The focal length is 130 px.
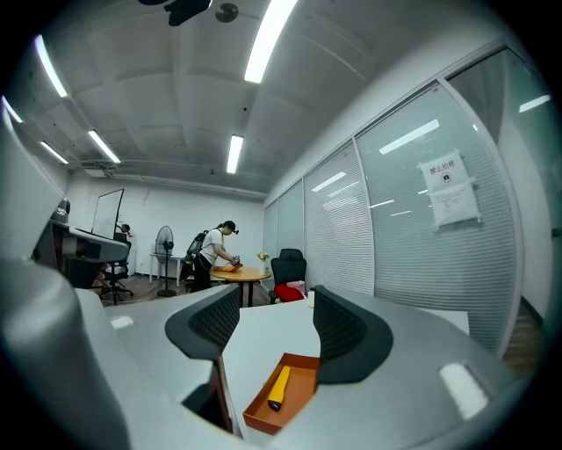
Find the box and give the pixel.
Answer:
(306, 385)

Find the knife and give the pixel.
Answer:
(278,387)

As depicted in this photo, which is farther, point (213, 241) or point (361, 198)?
point (213, 241)

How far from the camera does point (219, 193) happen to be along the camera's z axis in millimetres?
3809

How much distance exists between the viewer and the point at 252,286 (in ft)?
6.777

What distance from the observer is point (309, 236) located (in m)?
1.881

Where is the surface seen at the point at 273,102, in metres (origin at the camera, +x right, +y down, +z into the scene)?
(-0.116, -2.104, 1.871)

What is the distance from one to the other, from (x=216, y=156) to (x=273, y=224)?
2.556m

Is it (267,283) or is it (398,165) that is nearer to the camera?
(398,165)

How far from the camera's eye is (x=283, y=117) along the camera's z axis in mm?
2173

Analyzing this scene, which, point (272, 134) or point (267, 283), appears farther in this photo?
point (267, 283)

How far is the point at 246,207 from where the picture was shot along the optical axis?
158.63 inches

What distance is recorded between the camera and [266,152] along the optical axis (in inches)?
125.22

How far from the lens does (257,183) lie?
4230 mm

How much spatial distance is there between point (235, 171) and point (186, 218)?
1913 millimetres

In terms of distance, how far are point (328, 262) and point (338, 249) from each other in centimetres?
21.4

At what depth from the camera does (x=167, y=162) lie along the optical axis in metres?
2.457

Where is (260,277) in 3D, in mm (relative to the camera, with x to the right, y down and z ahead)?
(-265, 742, 1692)

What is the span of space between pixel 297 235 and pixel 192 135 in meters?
3.367
